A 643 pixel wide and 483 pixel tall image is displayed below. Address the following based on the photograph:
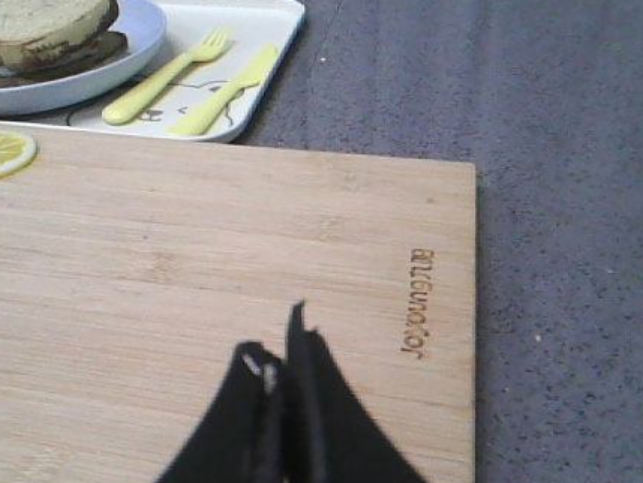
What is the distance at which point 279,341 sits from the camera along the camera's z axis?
0.30 m

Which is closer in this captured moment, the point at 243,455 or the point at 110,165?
the point at 243,455

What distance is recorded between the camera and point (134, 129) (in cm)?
47.3

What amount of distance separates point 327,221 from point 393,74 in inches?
8.77

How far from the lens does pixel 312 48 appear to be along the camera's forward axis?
0.59m

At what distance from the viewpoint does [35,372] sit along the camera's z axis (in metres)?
0.29

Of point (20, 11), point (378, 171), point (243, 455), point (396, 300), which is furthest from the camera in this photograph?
point (20, 11)

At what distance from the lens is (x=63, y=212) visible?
37.4 cm

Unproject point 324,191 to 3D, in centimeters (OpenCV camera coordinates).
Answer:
(0.2, -2.6, 38.9)

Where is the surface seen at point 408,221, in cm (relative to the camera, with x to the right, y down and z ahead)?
(4.3, -1.0, 36.8)

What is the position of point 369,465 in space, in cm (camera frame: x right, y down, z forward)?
(0.5, 2.3, 8.0)

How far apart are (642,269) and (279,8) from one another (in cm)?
39.9

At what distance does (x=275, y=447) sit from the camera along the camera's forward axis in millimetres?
88

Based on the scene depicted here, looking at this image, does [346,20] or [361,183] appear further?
[346,20]

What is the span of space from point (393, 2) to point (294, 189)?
1.165 ft

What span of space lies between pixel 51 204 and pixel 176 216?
0.225 ft

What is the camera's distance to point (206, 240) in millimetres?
354

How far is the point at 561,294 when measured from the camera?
0.35 m

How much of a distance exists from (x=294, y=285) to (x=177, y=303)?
0.05 meters

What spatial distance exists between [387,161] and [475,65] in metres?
0.19

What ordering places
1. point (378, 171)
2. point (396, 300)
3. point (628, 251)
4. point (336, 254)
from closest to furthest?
point (396, 300) → point (336, 254) → point (628, 251) → point (378, 171)

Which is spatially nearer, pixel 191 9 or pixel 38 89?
pixel 38 89

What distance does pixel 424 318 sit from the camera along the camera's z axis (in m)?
0.31
